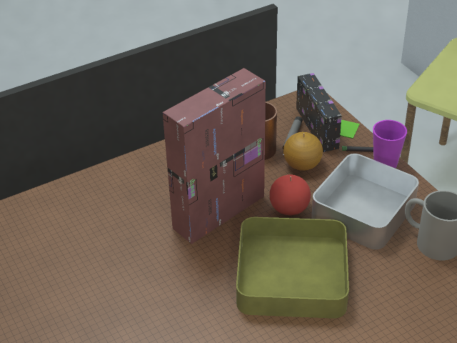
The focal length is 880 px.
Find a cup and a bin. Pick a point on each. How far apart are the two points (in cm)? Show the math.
Cup: pixel (388, 141), depth ~ 178.8 cm
Bin: pixel (365, 199), depth ~ 178.5 cm
Gap in the image plane ~ 12.6 cm
Depth gap = 178.8 - 178.5 = 0.3 cm
Straight-line distance = sqrt(gap in the image plane**2 + depth gap**2) = sqrt(12.6**2 + 0.3**2) = 12.6 cm
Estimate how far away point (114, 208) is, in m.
1.784
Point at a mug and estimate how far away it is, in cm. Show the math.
Position in the image: (435, 229)
Edge pixels: (430, 193), (430, 258)
Span in pixels = 258 - 193 = 65 px
Actual span ~ 12.3 cm
Distance = focal length * actual span / span in pixels = 880 * 12.3 / 65 = 166.5 cm
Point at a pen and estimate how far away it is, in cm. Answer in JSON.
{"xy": [358, 148], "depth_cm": 189.6}
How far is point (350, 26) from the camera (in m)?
3.927
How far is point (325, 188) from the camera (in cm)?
175.6
